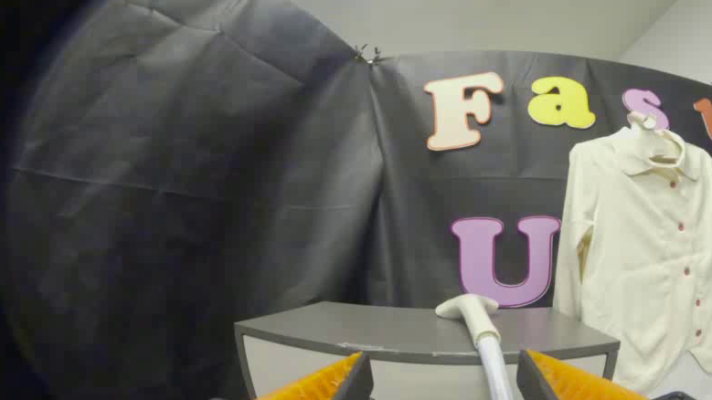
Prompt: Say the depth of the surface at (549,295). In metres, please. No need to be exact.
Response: 0.65 m

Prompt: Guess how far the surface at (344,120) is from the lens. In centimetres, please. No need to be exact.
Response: 88 cm

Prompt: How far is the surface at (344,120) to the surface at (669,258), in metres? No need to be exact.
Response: 0.90 m

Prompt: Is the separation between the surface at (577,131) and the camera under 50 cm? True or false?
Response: false

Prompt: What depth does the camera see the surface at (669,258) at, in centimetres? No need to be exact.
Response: 29 cm

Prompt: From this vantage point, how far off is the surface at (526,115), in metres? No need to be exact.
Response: 0.81 m

